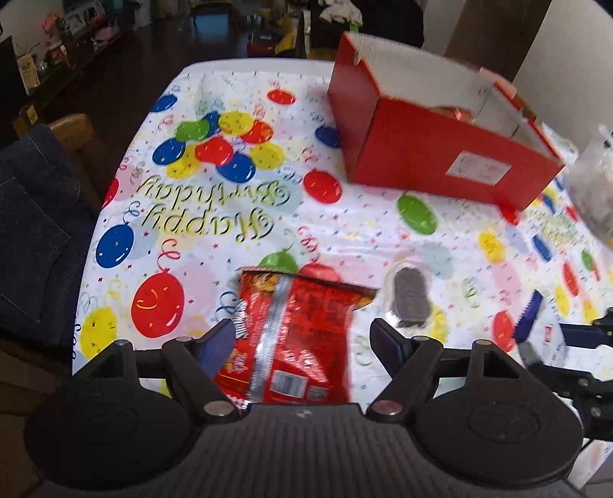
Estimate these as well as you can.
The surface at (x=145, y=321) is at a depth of nineteen centimetres.
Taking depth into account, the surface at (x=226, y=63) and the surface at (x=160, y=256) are forty centimetres apart.
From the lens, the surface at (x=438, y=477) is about four centimetres away.
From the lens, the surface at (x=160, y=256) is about twenty-two centimetres away.
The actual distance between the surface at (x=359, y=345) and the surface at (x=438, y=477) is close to seventeen centimetres.
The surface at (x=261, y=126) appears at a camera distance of thirty-two centimetres.
